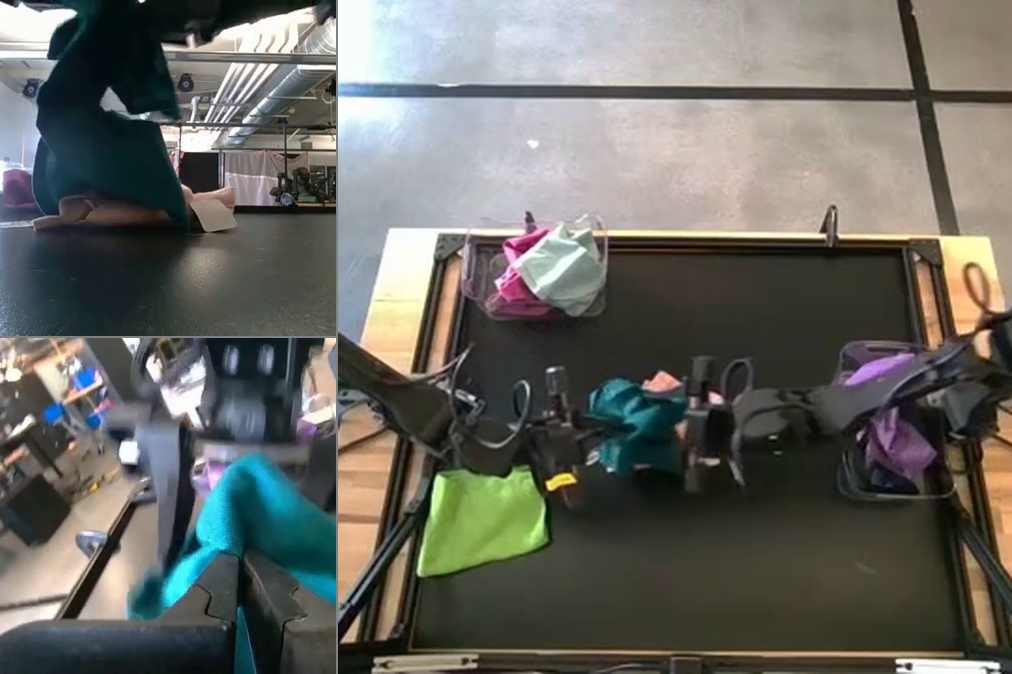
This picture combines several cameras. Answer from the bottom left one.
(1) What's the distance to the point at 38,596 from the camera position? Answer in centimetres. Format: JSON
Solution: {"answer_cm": 294.8}
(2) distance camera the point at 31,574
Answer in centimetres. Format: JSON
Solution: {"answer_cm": 341.1}
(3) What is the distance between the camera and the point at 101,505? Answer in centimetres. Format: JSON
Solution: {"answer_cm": 411.9}
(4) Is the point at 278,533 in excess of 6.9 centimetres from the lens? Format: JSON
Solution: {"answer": true}
